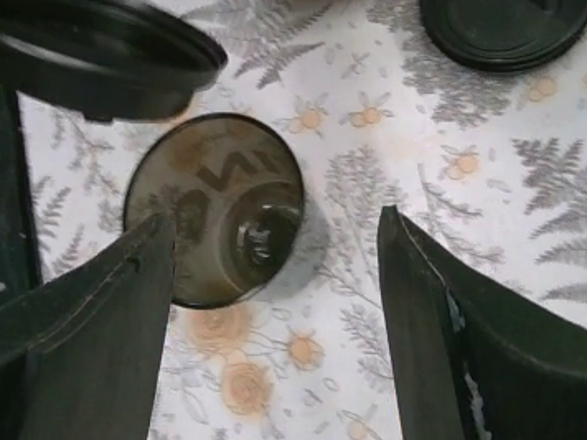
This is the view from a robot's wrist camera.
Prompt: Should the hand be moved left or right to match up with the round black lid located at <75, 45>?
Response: left

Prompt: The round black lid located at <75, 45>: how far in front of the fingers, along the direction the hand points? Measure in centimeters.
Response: around 6.2 cm

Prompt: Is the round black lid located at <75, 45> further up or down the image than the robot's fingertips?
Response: up

